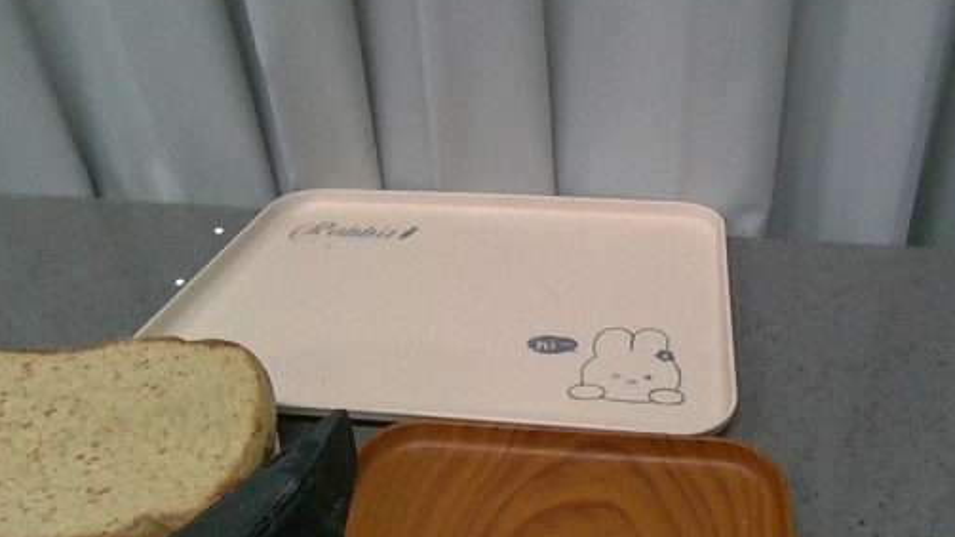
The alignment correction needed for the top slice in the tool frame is 8.5 inches left and 6.4 inches down.
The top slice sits 12.8 inches from the camera.
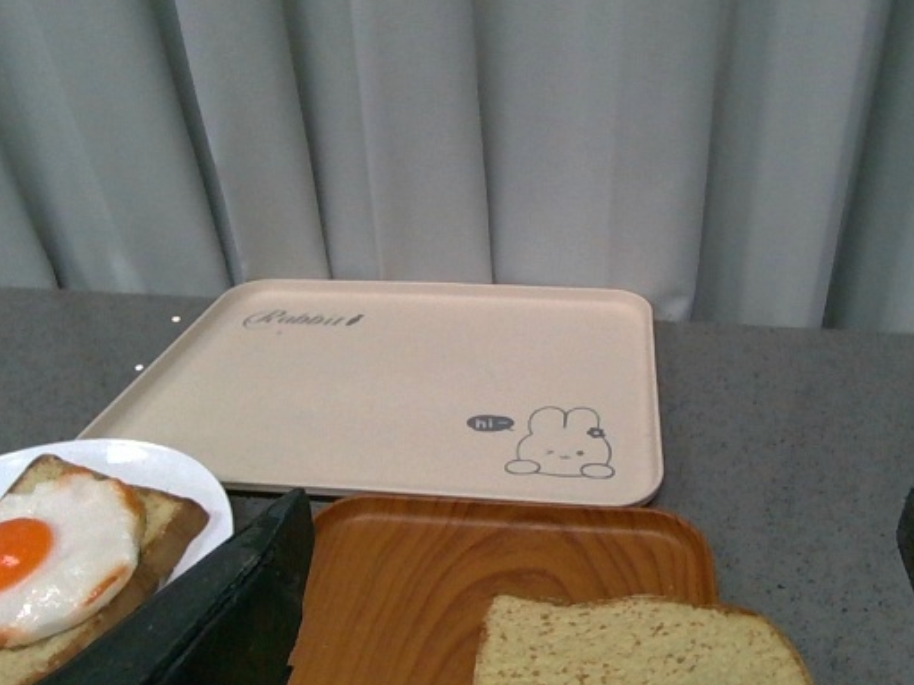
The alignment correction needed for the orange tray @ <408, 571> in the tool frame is 3.0 inches left and 8.9 inches down.
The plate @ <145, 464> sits 16.2 inches from the camera.
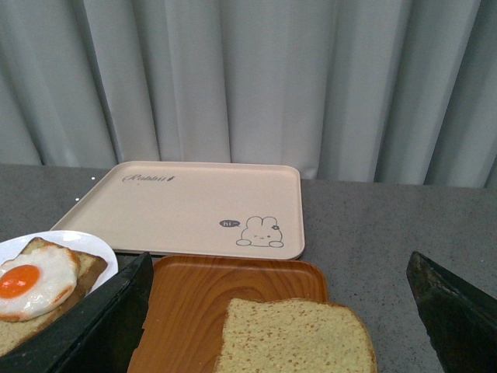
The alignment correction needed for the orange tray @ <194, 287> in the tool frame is 3.0 inches left and 8.9 inches down.
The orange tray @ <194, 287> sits 15.1 inches from the camera.
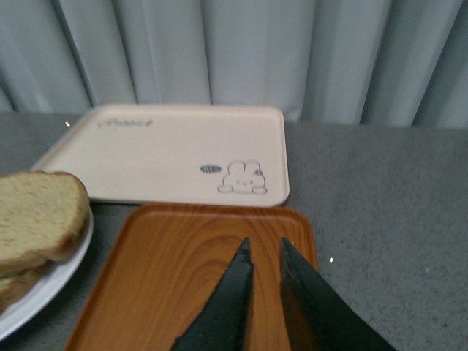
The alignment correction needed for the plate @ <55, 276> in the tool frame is 7.2 inches left and 6.0 inches down.
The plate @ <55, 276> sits 11.0 inches from the camera.
